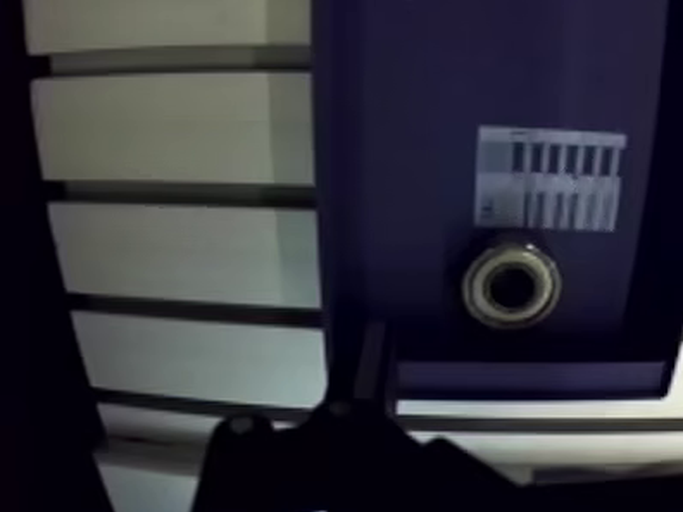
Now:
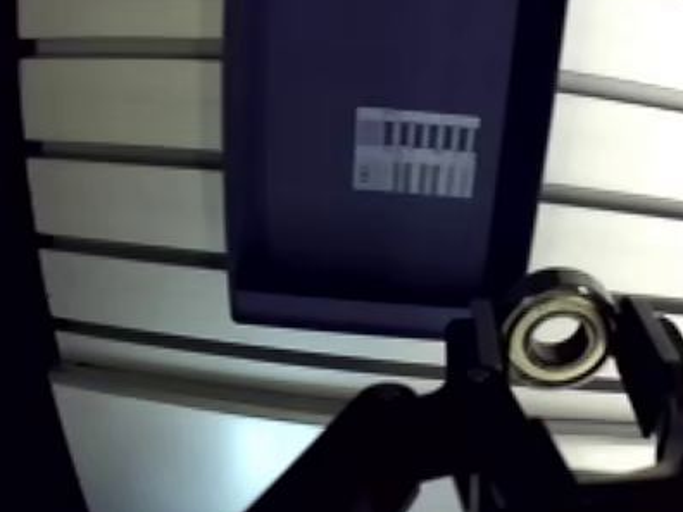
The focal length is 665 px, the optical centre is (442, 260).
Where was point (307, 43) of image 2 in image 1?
[416, 47]
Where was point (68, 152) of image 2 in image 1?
[99, 193]
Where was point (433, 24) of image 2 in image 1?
[574, 22]
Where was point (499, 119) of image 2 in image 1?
[649, 135]
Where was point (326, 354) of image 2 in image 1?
[433, 415]
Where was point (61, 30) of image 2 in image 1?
[83, 40]
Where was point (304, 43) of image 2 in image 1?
[411, 47]
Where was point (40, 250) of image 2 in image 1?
[73, 312]
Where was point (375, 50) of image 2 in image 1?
[502, 55]
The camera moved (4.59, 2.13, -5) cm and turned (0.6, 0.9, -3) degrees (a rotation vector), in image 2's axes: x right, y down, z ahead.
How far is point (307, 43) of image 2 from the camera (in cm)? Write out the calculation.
Match in image 1: (416, 47)
Lens distortion: too large to triangulate
Estimated depth ~ 25.1 cm
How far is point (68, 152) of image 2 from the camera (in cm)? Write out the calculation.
Match in image 1: (99, 193)
Lens distortion: too large to triangulate
Estimated depth ~ 28.2 cm
